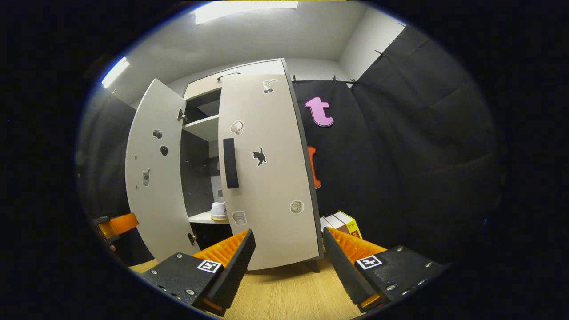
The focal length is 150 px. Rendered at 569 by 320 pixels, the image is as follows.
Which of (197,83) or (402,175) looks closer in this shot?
(197,83)

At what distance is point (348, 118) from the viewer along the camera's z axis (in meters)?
1.006

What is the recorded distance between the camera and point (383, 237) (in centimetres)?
76.4

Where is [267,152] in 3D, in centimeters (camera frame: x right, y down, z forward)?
(-5.6, -4.0, 45.8)

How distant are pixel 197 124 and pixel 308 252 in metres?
0.768

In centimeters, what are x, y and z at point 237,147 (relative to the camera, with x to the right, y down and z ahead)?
(-16.1, -6.2, 45.8)

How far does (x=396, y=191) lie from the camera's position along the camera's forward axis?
74.1 centimetres

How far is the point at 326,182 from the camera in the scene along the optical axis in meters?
0.934

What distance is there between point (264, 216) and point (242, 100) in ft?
1.613

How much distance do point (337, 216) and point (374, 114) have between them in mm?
907

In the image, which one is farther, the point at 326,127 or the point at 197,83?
the point at 326,127

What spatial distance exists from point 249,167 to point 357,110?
105.4 cm

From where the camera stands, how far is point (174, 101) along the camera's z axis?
0.438 meters

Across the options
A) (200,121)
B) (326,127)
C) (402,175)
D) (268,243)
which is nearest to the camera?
(268,243)

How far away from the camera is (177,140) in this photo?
487 mm

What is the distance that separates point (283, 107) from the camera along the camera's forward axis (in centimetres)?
49.2

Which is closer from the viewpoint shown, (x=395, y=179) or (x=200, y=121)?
(x=200, y=121)

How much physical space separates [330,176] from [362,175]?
0.800 feet

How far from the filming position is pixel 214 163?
30.44 inches

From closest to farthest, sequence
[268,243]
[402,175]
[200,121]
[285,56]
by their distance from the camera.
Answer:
[268,243]
[200,121]
[402,175]
[285,56]

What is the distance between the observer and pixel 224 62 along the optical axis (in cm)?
134.0

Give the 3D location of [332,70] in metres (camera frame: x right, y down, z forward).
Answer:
(0.698, -1.549, 1.565)

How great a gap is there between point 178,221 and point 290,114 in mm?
642
